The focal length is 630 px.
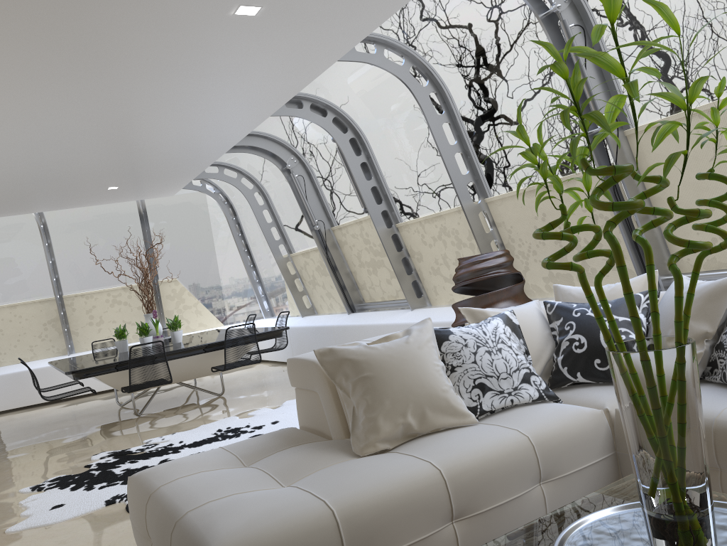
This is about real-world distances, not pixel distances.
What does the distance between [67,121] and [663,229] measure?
4796 mm

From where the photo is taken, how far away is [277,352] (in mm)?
10376

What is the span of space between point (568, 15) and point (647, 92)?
2.48ft

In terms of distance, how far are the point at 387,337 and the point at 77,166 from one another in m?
5.18

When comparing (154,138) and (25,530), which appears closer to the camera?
(25,530)

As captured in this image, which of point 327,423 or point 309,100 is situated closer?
point 327,423

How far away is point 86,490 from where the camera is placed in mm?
4604

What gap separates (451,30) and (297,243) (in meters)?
5.03

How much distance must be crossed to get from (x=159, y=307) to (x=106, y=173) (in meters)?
3.92

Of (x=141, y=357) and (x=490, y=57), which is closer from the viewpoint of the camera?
(x=490, y=57)

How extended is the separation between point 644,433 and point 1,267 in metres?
10.9

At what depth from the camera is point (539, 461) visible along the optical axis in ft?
8.39

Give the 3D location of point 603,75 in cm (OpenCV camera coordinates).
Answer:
(170, -140, 446)

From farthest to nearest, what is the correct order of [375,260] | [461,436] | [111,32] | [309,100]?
1. [375,260]
2. [309,100]
3. [111,32]
4. [461,436]

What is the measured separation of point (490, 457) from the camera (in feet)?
8.08

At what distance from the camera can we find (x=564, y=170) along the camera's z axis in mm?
5124

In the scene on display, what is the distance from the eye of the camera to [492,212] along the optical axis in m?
5.89

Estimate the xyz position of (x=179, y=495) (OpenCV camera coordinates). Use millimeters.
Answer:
(-736, 886, 2515)

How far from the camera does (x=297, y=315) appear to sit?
35.3 feet

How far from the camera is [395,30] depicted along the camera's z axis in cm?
534

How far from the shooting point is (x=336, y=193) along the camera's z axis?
8.12m

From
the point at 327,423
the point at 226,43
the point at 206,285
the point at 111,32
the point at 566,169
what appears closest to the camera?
the point at 327,423

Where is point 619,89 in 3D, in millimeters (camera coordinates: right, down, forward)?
(1808, -1296, 4448)
